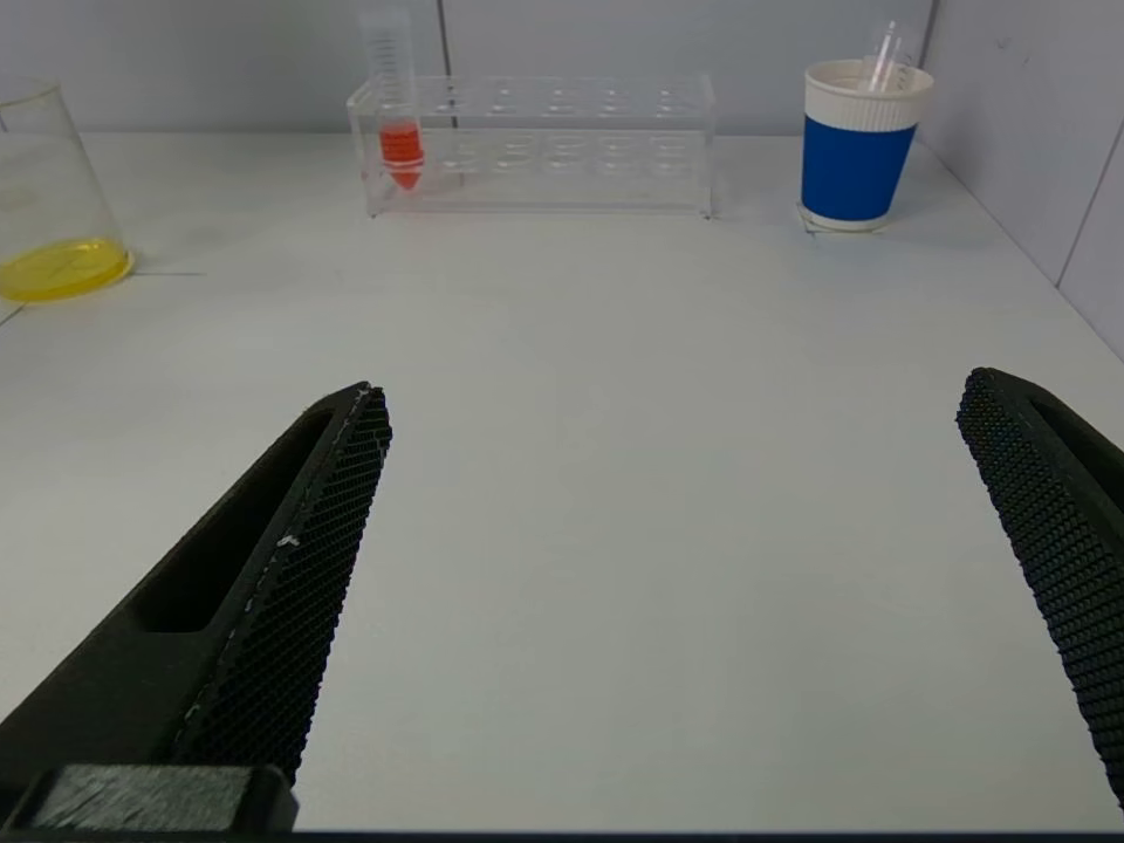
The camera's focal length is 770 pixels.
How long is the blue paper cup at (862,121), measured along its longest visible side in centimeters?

close to 11.1 cm

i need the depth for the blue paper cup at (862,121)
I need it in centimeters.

Looks like 45.1 cm.

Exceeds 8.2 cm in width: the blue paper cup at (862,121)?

no

